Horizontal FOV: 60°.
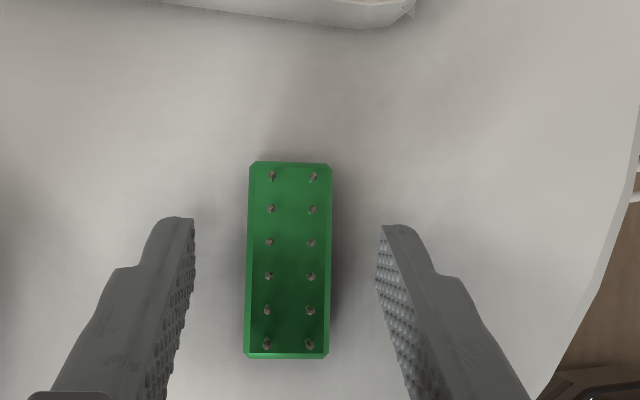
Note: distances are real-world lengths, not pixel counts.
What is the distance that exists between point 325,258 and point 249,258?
0.023 m

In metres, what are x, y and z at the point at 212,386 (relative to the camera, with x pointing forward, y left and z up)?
(0.176, 0.034, -0.059)

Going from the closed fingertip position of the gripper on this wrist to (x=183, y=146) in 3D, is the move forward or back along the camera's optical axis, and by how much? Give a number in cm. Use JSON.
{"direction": "forward", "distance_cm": 2.0}

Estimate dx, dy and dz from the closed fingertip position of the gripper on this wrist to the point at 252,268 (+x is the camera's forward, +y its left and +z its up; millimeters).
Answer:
(4, 11, -6)

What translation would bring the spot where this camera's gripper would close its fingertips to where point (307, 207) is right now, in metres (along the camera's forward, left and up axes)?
(0.008, -0.006, 0.013)

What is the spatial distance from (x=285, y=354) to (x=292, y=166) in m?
0.057

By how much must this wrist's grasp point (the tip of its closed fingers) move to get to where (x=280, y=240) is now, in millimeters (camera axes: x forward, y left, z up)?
(6, 2, 3)

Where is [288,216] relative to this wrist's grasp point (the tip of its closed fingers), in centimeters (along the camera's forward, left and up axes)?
(0.7, 0.0, 1.0)

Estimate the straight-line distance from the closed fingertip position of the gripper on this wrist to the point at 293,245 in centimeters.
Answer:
0.6

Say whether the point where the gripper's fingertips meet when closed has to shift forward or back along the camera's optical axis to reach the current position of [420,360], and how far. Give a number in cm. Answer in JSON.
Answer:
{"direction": "back", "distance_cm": 4.7}

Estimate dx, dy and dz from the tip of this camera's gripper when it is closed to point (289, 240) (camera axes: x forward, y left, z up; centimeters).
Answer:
(0.6, 0.0, 0.3)

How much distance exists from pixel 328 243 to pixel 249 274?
2.6 cm

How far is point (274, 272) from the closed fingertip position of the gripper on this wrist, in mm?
9

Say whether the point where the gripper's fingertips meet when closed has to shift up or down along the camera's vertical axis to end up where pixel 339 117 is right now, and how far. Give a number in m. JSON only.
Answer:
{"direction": "up", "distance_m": 0.043}

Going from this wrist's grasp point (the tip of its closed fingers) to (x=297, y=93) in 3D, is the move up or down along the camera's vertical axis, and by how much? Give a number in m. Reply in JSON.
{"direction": "up", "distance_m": 0.051}

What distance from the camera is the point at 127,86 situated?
183 millimetres

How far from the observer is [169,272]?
0.128 meters

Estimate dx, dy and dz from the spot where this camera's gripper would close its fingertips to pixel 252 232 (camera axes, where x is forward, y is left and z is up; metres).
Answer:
(0.006, 0.011, 0.005)

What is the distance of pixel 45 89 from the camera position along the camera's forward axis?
0.180 m

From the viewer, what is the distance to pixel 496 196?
7.54 inches
